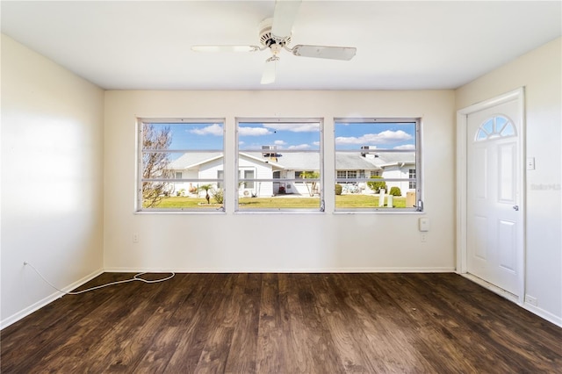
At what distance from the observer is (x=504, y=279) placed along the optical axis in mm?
2836

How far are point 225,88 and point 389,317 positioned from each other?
3282mm

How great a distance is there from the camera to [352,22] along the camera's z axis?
1.99m

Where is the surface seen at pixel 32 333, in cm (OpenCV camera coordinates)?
(-207, 122, 207)

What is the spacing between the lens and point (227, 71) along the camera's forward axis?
2.85 m

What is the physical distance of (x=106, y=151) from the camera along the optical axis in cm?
345

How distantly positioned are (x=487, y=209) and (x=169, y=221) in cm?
409

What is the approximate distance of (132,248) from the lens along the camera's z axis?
345cm

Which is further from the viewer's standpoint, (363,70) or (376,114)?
(376,114)

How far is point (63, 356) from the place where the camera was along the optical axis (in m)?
1.80

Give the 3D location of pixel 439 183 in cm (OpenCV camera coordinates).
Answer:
(221, -4, 346)

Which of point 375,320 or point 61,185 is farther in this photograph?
point 61,185

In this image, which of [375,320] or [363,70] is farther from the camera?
[363,70]

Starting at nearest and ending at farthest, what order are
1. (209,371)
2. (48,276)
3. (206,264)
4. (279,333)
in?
1. (209,371)
2. (279,333)
3. (48,276)
4. (206,264)

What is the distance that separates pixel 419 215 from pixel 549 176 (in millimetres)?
1395

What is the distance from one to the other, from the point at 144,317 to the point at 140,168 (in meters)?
2.07

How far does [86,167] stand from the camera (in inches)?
123

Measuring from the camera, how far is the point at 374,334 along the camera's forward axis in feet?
6.79

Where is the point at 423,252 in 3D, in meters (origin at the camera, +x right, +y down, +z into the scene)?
(1.99, 0.91, 3.47)

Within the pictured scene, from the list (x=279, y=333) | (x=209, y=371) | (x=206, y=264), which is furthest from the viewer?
(x=206, y=264)

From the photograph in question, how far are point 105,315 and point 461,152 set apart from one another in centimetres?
452

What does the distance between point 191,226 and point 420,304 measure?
2896mm

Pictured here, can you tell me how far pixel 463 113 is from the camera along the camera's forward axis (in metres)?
3.31
